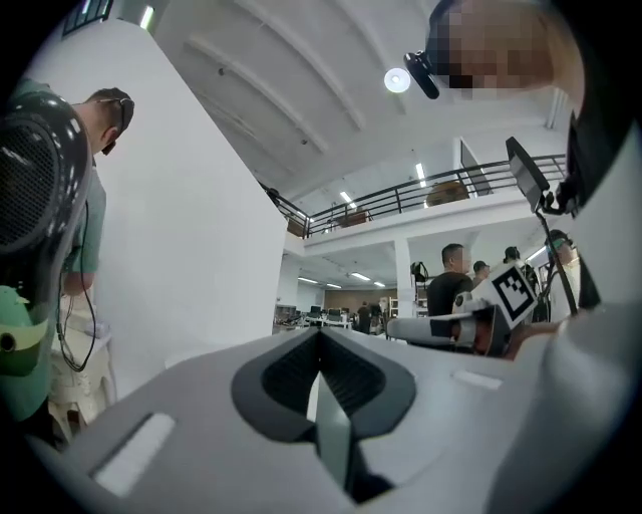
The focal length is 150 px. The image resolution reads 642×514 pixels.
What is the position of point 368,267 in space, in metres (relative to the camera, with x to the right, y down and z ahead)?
(1.744, 0.357, 5.262)

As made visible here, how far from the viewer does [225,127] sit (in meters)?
3.73

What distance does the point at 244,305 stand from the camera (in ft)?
3.89

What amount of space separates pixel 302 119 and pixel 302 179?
2.10 metres

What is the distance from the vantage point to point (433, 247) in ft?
9.59

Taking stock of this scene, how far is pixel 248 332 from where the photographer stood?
3.811 feet

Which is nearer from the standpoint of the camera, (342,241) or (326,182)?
(342,241)

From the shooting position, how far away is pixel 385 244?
2880 mm

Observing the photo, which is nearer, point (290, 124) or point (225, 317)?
point (225, 317)

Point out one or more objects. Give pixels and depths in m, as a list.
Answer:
- railed mezzanine (441, 196): 2.611 m

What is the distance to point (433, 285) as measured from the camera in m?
0.99

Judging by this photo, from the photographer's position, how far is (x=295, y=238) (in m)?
3.92

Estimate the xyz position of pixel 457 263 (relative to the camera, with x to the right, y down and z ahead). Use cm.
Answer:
(108.1, 4.7, 94.6)

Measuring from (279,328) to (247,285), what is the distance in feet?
12.09

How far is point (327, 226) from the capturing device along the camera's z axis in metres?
4.73

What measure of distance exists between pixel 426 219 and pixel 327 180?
133.80 inches

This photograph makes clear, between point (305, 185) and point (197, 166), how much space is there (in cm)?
469.8

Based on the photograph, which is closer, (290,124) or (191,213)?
(191,213)
